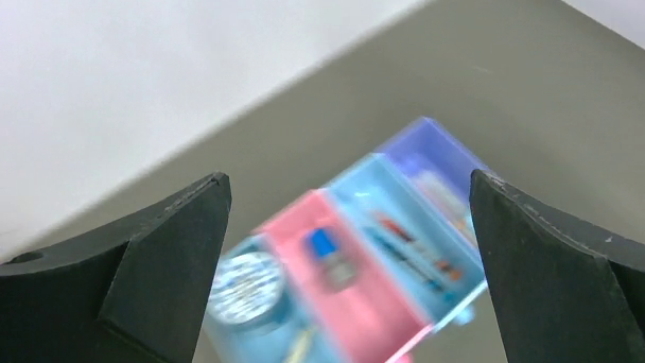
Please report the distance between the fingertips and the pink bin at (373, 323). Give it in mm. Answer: 323
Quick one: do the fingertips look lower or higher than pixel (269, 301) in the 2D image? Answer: higher
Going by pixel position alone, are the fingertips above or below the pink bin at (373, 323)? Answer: above
